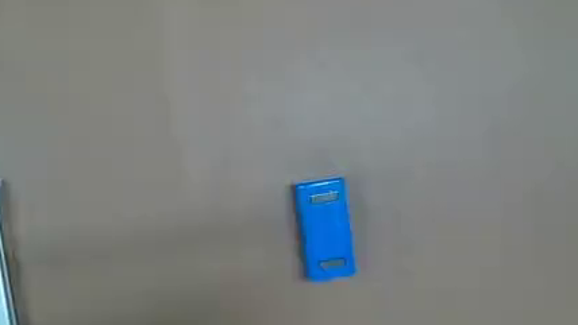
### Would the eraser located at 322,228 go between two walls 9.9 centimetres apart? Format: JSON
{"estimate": true}

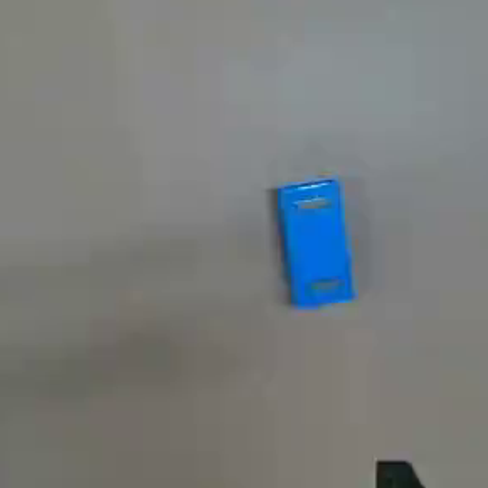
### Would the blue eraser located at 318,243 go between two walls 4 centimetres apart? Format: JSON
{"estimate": false}

